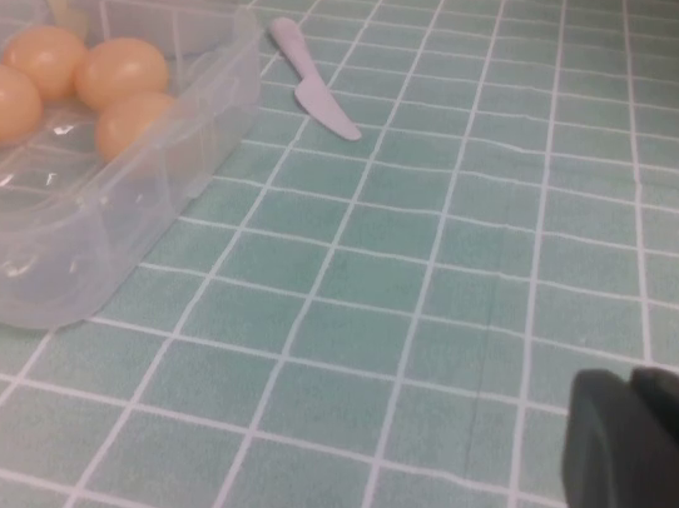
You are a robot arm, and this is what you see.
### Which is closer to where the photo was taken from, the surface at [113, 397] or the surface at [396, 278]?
The surface at [113, 397].

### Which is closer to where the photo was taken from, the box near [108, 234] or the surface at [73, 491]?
The surface at [73, 491].

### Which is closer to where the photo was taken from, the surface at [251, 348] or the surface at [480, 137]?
The surface at [251, 348].

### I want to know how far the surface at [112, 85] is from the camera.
Approximately 428 mm.

